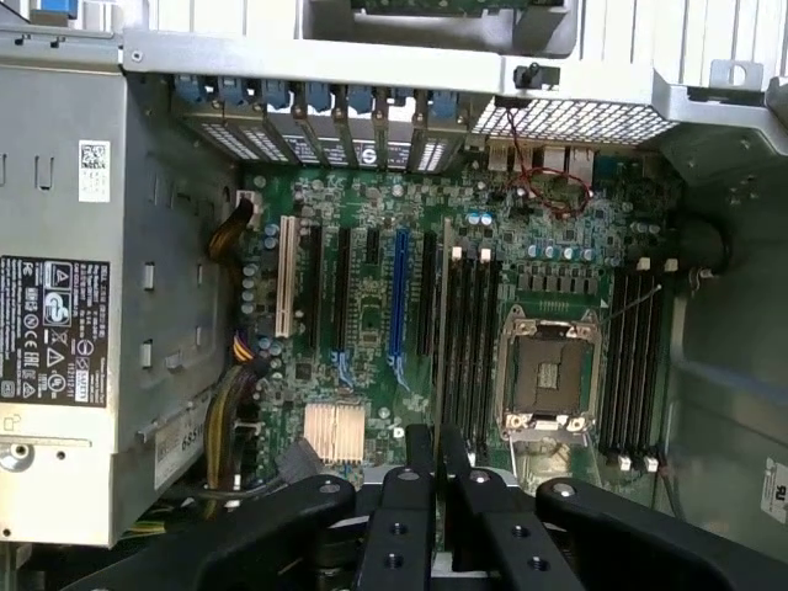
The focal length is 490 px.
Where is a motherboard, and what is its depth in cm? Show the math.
Position in the image: (409, 298)
Endpoints: (239, 301), (662, 329)
Size in pixels = √((662 - 239)² + (329 - 301)²) = 424 px
Physical size ≈ 31.8 cm
Depth = focal length · physical size / size in pixels = 490 · 31.8 / 424 = 36.8 cm
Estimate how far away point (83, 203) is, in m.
0.208
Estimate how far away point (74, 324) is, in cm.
21.1
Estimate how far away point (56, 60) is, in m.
0.201
